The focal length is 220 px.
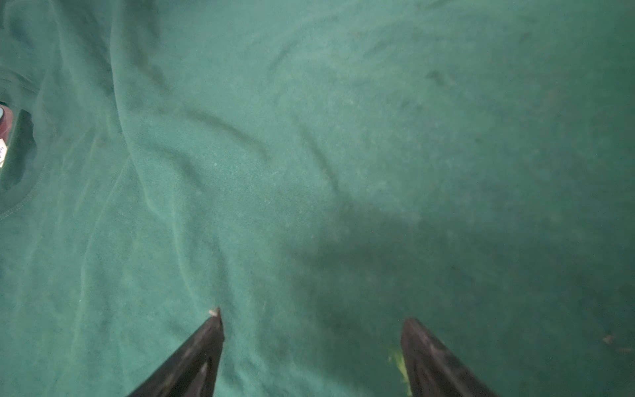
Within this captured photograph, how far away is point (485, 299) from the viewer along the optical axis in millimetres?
107

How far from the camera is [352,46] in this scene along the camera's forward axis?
0.162 m

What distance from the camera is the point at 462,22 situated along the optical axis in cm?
14.2

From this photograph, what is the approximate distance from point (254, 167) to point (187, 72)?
0.125 metres

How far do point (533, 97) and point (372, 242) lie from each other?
0.114 metres

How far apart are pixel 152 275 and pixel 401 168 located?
7.45 inches

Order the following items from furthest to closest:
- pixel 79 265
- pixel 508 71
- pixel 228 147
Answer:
pixel 79 265, pixel 228 147, pixel 508 71

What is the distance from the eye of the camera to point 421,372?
3.14 inches

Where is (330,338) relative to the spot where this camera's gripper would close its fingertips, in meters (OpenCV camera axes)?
(0.013, 0.021, 0.029)

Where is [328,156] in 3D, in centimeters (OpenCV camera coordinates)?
(1.3, -2.6, 14.7)

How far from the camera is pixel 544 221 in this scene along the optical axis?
0.352 feet

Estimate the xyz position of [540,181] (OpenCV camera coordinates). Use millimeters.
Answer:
(116, -9, 111)

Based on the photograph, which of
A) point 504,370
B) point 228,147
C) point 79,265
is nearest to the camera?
point 504,370

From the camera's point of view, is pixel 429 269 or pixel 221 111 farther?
pixel 221 111

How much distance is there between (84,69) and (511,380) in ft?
1.347

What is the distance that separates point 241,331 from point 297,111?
142mm

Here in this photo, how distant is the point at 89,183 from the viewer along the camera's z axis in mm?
214

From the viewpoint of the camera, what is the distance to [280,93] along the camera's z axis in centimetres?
17.1

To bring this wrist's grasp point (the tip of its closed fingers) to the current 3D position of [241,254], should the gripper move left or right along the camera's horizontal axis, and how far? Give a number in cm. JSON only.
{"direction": "left", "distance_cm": 4.4}

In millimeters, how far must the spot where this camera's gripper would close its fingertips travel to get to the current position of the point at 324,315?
36

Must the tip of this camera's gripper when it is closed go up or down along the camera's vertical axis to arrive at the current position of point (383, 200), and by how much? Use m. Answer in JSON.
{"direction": "up", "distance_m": 0.050}

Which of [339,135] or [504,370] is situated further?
[339,135]

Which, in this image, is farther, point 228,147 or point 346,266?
point 228,147

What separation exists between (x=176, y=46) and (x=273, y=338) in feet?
0.858

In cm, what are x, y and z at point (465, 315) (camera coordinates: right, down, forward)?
(7.6, 5.2, 10.8)

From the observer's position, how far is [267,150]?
162mm

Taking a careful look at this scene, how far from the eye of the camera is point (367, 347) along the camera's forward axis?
0.385ft
